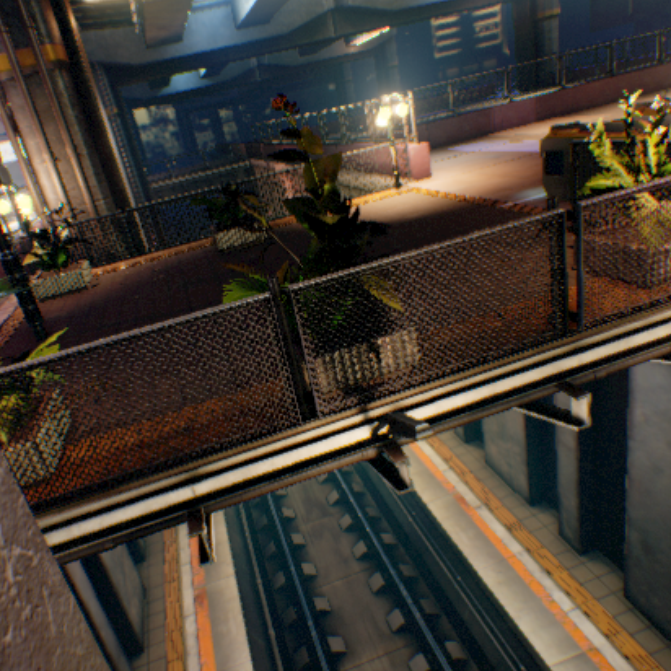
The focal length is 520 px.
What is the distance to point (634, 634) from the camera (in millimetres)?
8881

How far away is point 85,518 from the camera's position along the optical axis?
164 inches

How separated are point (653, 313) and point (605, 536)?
20.7ft

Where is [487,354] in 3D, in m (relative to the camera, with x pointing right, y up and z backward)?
(1.30, -0.16, -4.71)

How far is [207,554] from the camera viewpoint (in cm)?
448

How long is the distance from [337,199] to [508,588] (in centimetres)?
841

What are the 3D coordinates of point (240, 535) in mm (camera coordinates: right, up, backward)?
(-2526, -5147, -13434)

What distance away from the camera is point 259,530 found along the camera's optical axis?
13.9 metres

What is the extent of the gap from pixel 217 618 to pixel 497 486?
6653 mm

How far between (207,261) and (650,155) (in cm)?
764

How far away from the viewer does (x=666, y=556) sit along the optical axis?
26.8 feet

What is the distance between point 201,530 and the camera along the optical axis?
13.9ft

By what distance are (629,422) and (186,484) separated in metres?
6.58

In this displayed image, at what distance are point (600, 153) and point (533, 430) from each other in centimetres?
644

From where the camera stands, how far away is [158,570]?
1147 centimetres

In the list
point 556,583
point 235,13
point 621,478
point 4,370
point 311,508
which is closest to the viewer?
point 4,370

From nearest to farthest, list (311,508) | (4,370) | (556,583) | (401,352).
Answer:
(4,370), (401,352), (556,583), (311,508)

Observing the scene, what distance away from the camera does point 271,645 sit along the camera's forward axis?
10783mm

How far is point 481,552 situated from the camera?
35.2 feet

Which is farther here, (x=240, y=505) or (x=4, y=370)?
(x=240, y=505)

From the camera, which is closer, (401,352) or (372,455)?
(401,352)

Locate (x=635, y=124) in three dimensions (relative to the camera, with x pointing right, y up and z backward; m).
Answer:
(4.30, 3.06, -7.91)

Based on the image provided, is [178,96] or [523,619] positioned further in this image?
[178,96]
